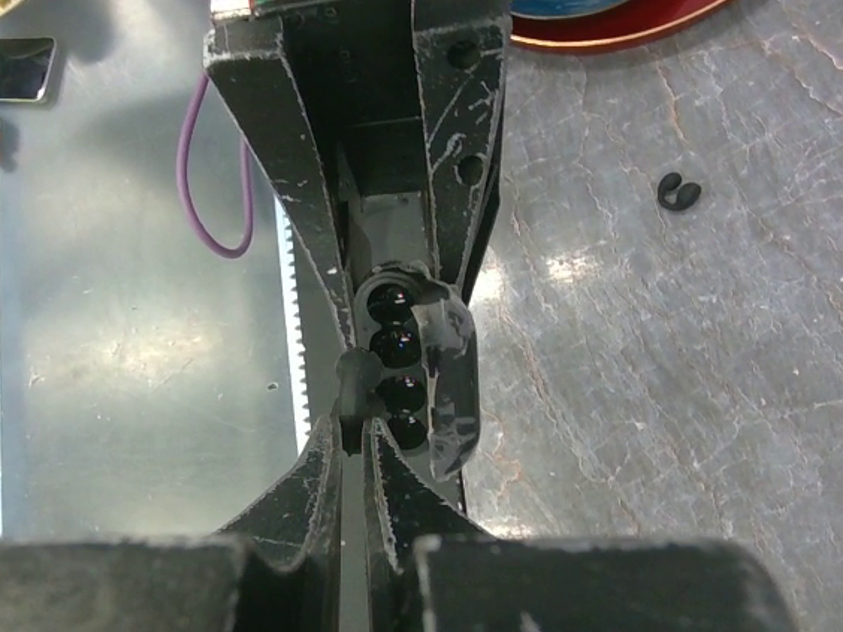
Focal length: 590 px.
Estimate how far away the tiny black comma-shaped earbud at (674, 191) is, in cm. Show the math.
Actual size: about 2.6 cm
Edge pixels: (659, 183), (694, 203)
Size in the image = sqrt((694 - 659)^2 + (203 - 183)^2) = 40 px
Depth = focal length * actual size / size in the image = 590 * 2.6 / 40 = 38.4 cm
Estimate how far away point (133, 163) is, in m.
0.57
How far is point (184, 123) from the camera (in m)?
0.54
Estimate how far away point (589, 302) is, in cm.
40.9
